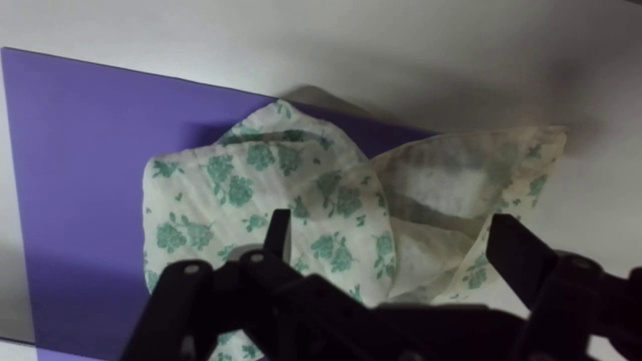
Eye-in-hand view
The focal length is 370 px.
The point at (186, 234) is 5 cm above the tabletop.
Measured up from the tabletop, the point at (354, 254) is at 4 cm.
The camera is 20 cm above the tabletop.
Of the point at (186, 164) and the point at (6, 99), the point at (6, 99) is lower.
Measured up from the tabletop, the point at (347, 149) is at 3 cm.
